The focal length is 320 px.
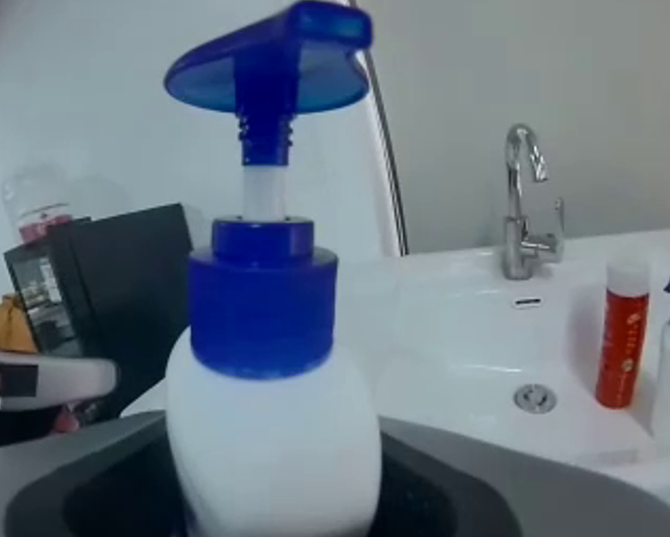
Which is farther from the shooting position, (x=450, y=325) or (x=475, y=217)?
(x=475, y=217)

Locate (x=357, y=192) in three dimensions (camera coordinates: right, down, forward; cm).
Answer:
(4.9, -15.9, 66.7)

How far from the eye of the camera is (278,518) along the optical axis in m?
0.07

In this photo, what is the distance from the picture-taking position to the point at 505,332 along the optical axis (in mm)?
537

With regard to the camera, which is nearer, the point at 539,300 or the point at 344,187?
the point at 539,300

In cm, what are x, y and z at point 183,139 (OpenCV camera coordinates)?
(-39.9, -35.0, 75.2)

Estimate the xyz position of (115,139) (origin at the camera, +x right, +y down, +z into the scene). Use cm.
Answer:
(-70.0, -42.2, 83.1)

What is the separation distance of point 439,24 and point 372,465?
0.81 m

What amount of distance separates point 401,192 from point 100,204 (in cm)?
103.3

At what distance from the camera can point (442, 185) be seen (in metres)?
0.73

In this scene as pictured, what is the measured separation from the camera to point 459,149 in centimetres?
68.9

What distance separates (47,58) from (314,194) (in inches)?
51.46

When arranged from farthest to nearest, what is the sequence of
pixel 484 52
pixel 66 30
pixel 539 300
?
pixel 66 30 > pixel 484 52 > pixel 539 300

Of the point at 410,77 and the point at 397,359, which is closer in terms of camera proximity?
the point at 397,359

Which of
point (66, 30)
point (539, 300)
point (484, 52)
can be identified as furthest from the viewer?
point (66, 30)

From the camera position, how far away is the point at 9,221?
75.3cm

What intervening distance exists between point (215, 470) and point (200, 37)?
2.940 ft

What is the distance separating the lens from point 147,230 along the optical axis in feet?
2.29

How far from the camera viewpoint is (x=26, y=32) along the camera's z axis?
81.1cm

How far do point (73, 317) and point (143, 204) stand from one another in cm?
47.3

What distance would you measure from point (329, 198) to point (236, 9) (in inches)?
19.86

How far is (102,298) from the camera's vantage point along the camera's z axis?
1.902 feet

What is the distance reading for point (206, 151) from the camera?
0.74 m
